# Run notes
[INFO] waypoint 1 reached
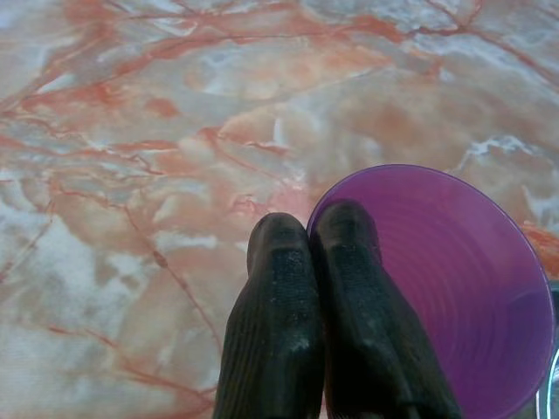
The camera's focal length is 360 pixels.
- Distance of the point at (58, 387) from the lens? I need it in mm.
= 166
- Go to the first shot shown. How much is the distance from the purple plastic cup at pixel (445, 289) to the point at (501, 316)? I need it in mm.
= 19
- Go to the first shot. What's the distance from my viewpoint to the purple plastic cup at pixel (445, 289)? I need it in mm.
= 128
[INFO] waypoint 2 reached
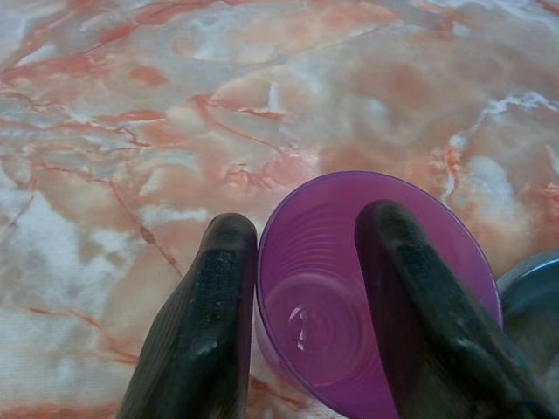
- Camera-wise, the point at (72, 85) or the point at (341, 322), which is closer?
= point at (341, 322)
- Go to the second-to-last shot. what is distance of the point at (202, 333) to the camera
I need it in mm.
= 189
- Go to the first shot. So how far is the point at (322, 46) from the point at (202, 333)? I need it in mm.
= 299
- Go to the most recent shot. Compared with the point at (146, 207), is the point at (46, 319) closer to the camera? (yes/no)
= yes
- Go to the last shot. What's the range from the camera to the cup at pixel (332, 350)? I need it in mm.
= 154
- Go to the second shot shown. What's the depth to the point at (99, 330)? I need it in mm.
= 168
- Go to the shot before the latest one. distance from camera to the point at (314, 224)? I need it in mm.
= 102
